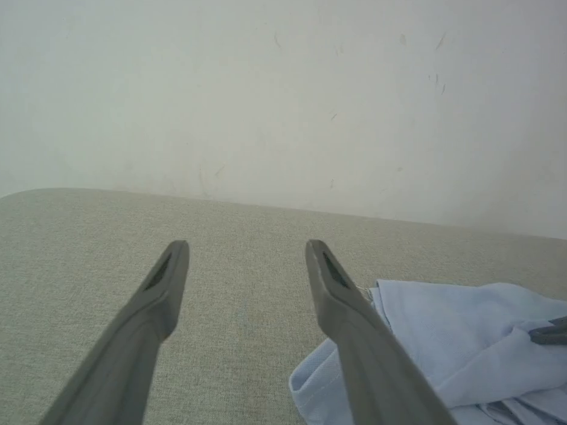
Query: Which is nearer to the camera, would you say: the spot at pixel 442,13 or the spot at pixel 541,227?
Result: The spot at pixel 442,13 sits closer.
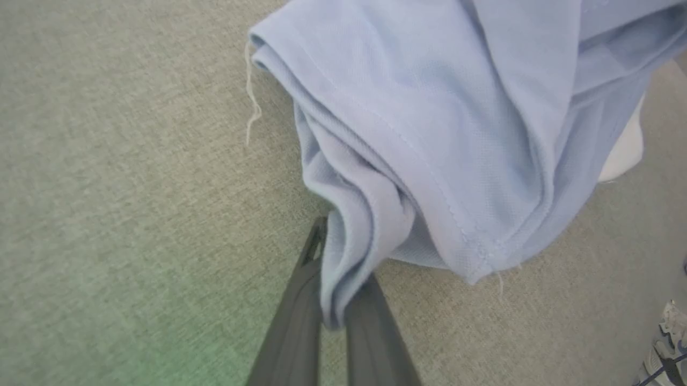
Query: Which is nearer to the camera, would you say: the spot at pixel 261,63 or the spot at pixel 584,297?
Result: The spot at pixel 261,63 sits closer.
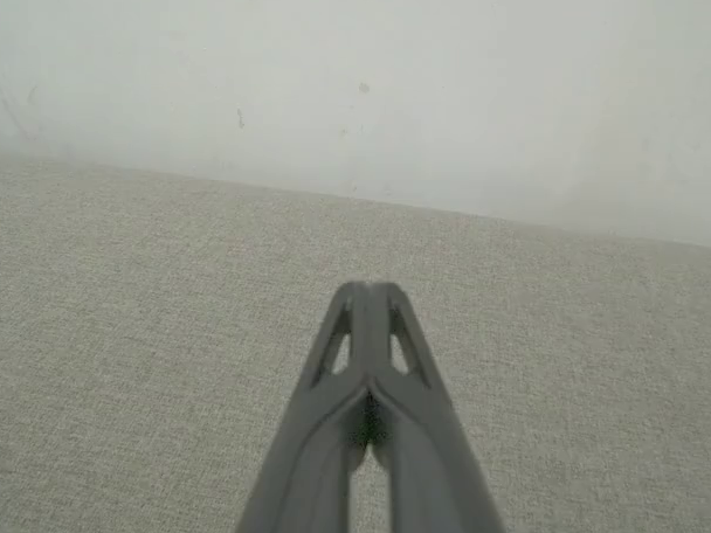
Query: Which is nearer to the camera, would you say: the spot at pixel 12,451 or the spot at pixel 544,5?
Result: The spot at pixel 12,451 sits closer.
